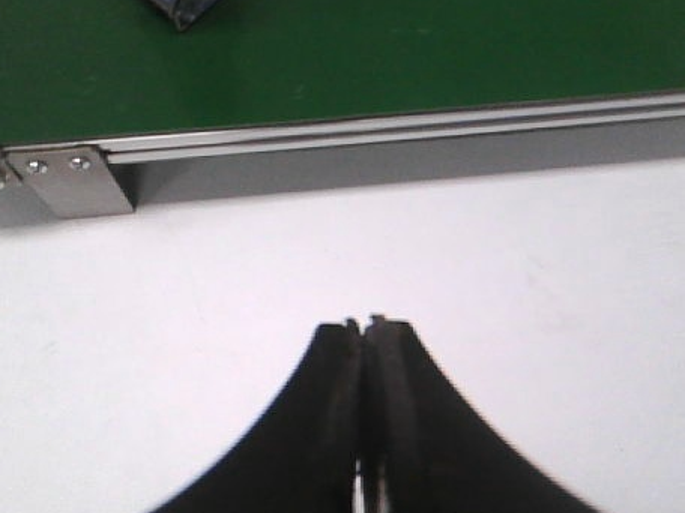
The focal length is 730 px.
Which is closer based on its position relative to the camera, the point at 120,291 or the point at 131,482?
the point at 131,482

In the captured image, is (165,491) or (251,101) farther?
(165,491)

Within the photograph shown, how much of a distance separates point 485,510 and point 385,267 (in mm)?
275

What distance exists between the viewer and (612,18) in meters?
0.303

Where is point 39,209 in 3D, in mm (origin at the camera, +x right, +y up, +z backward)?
(-139, 22, -343)

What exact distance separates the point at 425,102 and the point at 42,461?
0.695ft

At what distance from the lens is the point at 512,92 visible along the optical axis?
291 mm

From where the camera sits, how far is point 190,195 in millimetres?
348

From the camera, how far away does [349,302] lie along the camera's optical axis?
1.101 feet

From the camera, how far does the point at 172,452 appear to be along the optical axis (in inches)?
12.32

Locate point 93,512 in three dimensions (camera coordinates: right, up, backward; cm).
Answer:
(-9.8, -10.1, -30.5)

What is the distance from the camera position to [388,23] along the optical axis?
0.300m

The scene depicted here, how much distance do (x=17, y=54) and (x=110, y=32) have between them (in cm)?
3.6

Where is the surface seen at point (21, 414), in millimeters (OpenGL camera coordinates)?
(-132, -65, -316)

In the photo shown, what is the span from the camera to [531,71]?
294mm

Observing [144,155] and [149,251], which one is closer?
[144,155]

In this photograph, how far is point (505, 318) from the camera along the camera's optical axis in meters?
0.335

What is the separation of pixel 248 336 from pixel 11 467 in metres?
0.106

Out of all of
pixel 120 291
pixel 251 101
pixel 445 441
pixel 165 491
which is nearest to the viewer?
pixel 445 441

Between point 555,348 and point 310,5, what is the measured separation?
7.26 inches

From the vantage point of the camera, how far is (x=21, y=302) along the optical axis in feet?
1.083

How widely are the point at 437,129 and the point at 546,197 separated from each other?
3.30 inches

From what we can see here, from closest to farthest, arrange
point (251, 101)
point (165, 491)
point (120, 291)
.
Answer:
point (251, 101), point (165, 491), point (120, 291)
